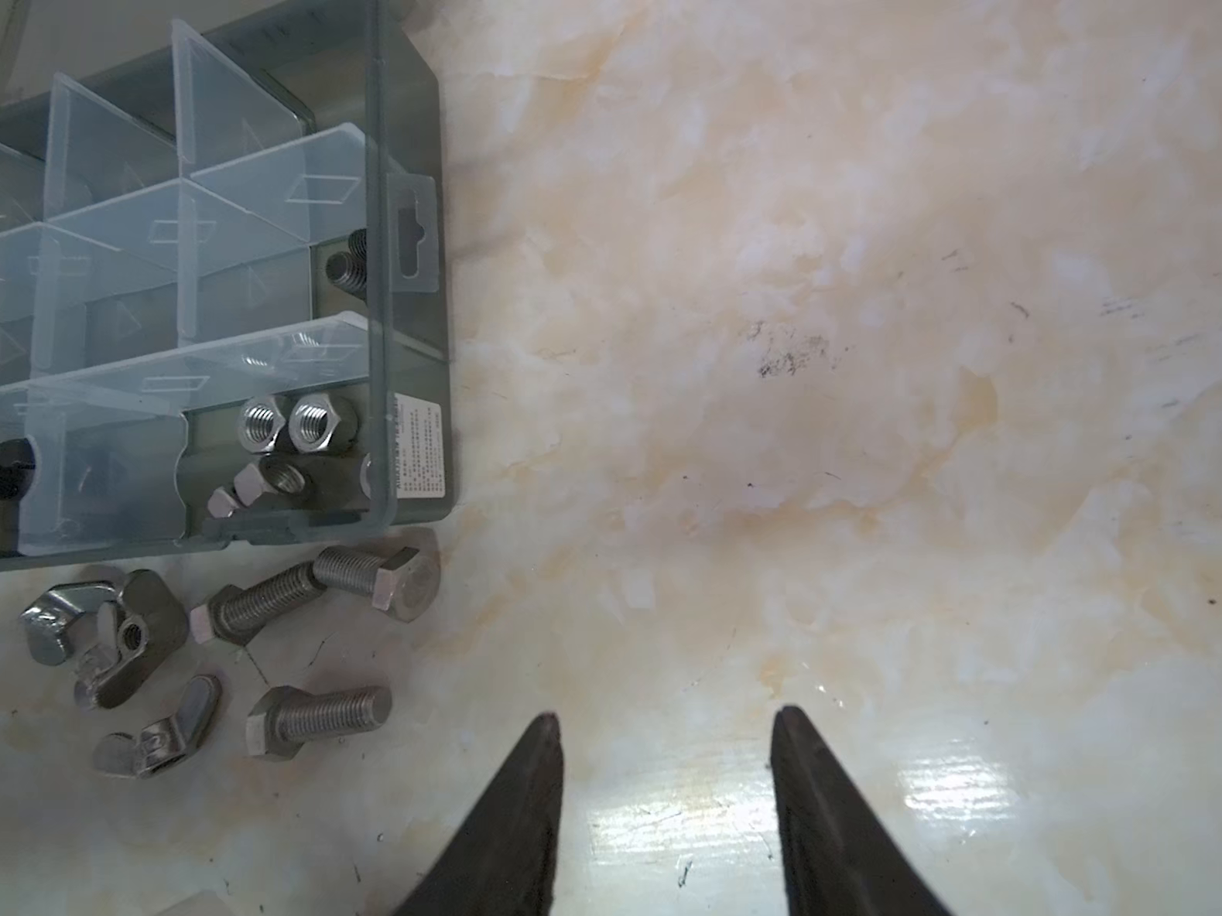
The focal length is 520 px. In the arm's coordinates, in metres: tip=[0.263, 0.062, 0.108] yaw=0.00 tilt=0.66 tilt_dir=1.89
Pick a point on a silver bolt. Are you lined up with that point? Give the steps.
Silver bolt: at (400, 582)
Spot straight below the gripper: (739, 646)
Error right in the picture ≈ -0.126 m
Error up in the picture ≈ 0.020 m
Picture right, in the arm's axes = (cos(yaw), sin(yaw)) = (cos(0.00), sin(0.00)) = (1.000, 0.000)
Picture up, in the arm's axes = (-sin(yaw), cos(yaw)) = (0.000, 1.000)
Move = error right × picture right + error up × picture up = -0.126 × (1.000, 0.000) + 0.020 × (0.000, 1.000) = (-0.126, 0.020) m
Goal = tip + move = (0.263, 0.062) + (-0.126, 0.020) = (0.137, 0.082) m
Length of the move = √((-0.126)² + 0.020²) = 0.128 m
Lined up (within 0.02 m)? 0.128 ≥ 0.02, so no
